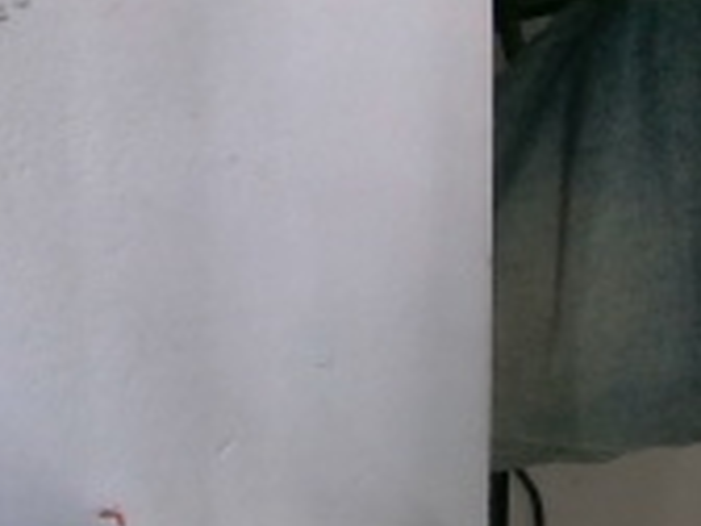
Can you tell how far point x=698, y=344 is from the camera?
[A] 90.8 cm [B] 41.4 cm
[B] 41.4 cm
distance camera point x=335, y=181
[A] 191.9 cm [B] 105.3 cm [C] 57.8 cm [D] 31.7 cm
[D] 31.7 cm
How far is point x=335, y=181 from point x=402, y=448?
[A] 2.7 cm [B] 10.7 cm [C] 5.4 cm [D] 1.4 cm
[B] 10.7 cm
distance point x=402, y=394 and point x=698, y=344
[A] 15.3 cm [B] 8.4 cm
[A] 15.3 cm
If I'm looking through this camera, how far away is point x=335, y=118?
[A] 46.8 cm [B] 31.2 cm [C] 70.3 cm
[B] 31.2 cm
